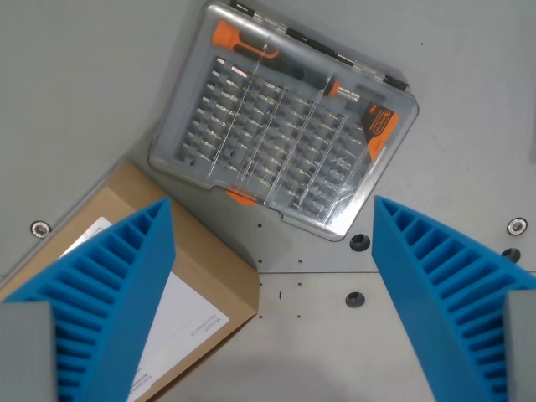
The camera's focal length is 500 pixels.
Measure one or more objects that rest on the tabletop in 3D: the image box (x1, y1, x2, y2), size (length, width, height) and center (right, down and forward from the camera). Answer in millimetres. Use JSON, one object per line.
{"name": "screwdriver bit set case", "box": [149, 3, 418, 240], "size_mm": [168, 133, 25], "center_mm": [10, -56, 390]}

